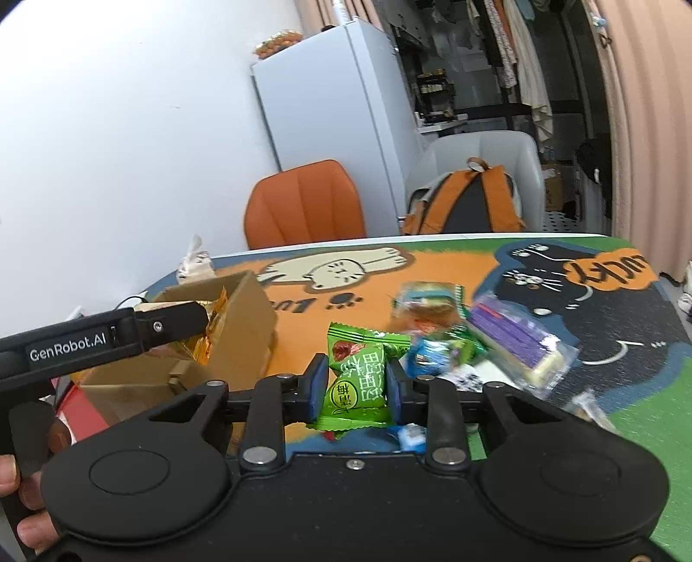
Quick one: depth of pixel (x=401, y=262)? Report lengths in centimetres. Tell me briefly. Roughly 53.6 cm.
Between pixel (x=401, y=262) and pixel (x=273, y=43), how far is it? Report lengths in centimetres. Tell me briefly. approx 118.0 cm
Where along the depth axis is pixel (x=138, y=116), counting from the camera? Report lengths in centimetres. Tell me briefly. 78.2 cm from the camera.
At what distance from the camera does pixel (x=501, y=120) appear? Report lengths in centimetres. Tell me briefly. Roughly 263.4 cm from the viewpoint.
